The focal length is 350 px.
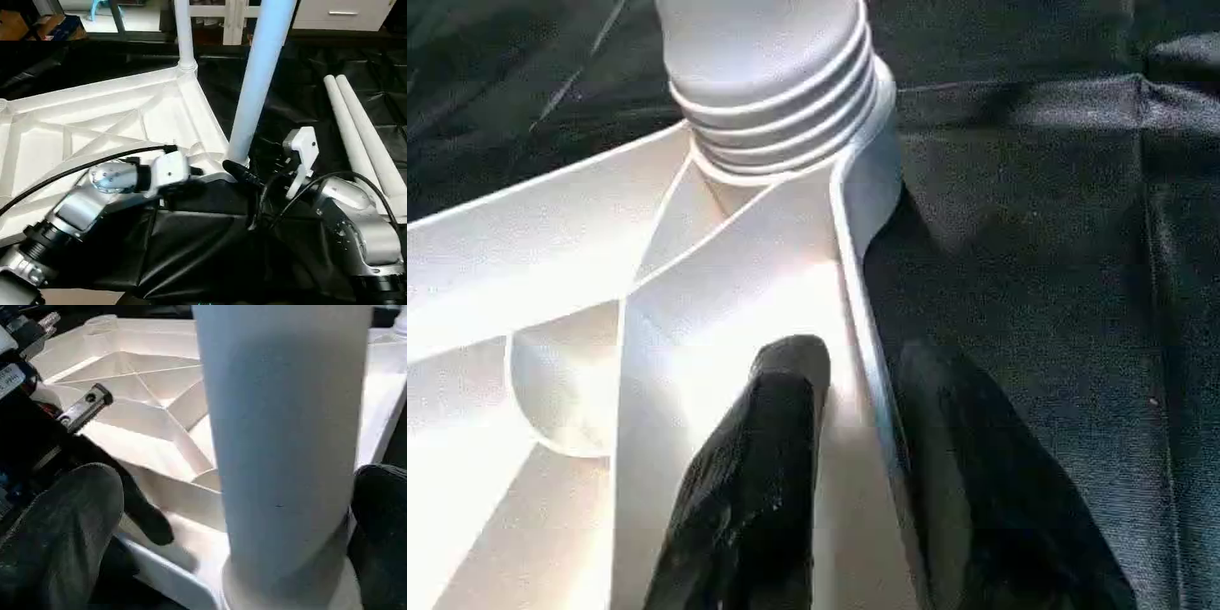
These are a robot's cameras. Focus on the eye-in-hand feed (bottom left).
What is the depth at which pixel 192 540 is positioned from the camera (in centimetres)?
23.9

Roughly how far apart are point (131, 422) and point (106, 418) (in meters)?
0.037

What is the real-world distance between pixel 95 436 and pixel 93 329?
1.027ft

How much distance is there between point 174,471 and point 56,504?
0.227 meters

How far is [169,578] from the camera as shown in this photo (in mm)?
191

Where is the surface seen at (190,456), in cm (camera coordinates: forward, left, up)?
(30.8, 1.2, 0.1)

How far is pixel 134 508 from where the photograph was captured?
0.206m

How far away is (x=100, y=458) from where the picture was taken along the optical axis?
0.223 metres

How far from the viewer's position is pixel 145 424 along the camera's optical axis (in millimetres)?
350

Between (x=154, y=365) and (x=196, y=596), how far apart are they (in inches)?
14.42

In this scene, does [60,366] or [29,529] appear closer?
[29,529]

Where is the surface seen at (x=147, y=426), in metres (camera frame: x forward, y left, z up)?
(0.349, 0.055, 0.031)

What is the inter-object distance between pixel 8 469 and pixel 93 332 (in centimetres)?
45.8

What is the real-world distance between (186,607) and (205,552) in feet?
0.139

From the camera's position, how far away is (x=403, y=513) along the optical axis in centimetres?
7.6

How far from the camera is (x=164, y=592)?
0.205 m

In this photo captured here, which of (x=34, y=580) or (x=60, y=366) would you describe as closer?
(x=34, y=580)

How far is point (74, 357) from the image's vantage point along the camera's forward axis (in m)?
0.574

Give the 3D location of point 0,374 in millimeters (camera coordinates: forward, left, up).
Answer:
(187, 108, 44)

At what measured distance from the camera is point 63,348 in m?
0.560
